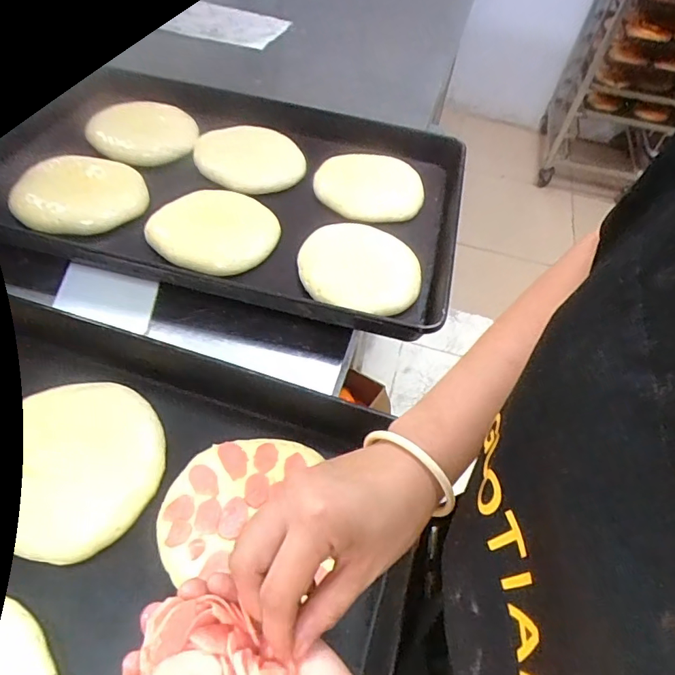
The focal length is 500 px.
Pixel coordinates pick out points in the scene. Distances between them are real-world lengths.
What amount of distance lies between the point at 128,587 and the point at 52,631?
0.05 metres

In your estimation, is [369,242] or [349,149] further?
[349,149]

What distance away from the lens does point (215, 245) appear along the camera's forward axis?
1.885 feet

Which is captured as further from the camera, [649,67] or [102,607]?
[649,67]

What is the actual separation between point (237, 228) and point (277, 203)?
83 millimetres

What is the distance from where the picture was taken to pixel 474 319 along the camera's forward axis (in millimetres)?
1783

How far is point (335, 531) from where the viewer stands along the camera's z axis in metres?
0.23

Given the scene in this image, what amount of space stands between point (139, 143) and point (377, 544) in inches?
26.14

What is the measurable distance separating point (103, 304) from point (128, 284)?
0.112 ft

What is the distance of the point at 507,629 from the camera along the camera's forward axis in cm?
17.6

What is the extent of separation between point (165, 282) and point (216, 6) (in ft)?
2.58

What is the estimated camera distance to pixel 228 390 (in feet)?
1.49

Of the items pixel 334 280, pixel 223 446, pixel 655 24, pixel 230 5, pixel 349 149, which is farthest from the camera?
pixel 655 24

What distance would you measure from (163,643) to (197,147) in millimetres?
660

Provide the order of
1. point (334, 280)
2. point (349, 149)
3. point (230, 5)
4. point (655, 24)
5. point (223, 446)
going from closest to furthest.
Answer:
point (223, 446), point (334, 280), point (349, 149), point (230, 5), point (655, 24)

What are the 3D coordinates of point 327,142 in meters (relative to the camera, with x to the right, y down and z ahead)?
(-0.015, -0.294, 0.746)

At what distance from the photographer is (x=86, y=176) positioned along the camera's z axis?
0.63 m

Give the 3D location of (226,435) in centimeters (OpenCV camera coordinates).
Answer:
(-9.9, 8.7, 43.9)

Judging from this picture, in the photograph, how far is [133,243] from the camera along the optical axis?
0.56m

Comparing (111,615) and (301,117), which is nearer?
(111,615)

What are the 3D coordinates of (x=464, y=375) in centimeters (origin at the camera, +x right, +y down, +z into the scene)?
(7.5, 2.3, 29.4)

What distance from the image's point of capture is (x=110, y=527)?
14.95 inches

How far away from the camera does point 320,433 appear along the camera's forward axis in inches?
17.47
